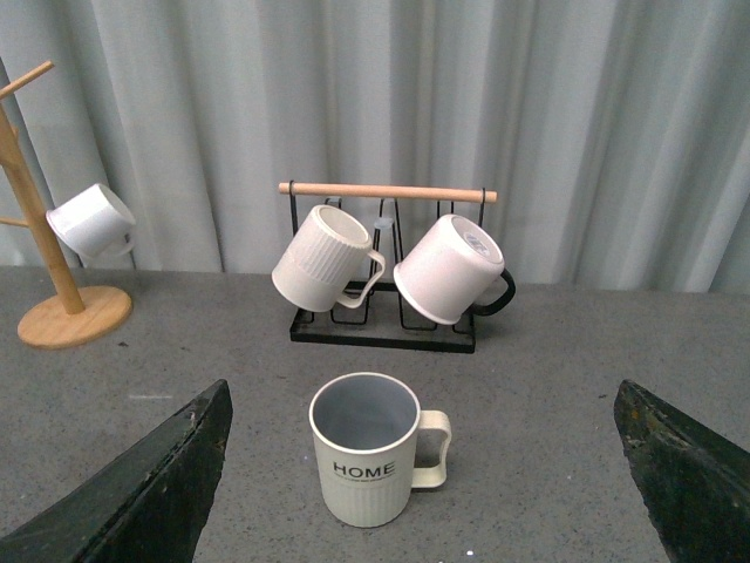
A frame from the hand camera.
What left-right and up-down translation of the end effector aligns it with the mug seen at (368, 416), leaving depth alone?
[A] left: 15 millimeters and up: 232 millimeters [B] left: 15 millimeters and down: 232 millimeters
B
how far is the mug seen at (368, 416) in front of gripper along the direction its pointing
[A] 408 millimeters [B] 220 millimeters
B
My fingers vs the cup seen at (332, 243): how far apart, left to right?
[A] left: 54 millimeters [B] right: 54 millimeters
A
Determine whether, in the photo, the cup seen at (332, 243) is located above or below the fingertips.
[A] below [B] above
B
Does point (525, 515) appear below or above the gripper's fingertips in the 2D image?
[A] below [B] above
A
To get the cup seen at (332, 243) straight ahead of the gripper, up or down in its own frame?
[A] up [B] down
B
